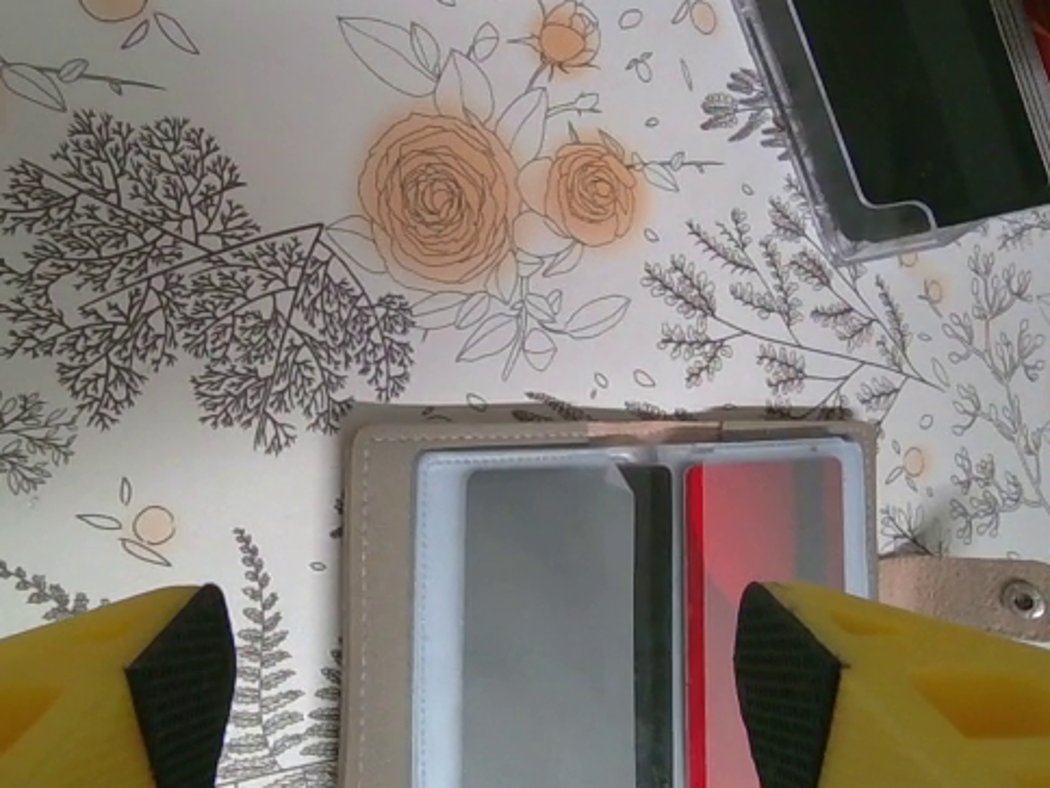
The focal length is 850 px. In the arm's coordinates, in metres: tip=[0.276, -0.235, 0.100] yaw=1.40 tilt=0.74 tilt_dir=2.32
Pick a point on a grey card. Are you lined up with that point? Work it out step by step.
Grey card: pixel (547, 647)
Where the gripper would land if lowered straight down: (275, 531)
Gap right in the picture ≈ 0.057 m
Gap up in the picture ≈ -0.028 m
Picture right, in the arm's axes = (cos(yaw), sin(yaw)) = (cos(1.40), sin(1.40)) = (0.170, 0.985)
Picture up, in the arm's axes = (-sin(yaw), cos(yaw)) = (-0.985, 0.170)
Move = gap right × picture right + gap up × picture up = 0.057 × (0.170, 0.985) + (-0.028) × (-0.985, 0.170) = (0.037, 0.051) m
New position = tip + move = (0.276, -0.235) + (0.037, 0.051) = (0.313, -0.184) m
Length of the move = √(0.037² + 0.051²) = 0.063 m
Lined up (within 0.02 m)? 0.063 ≥ 0.02, so no
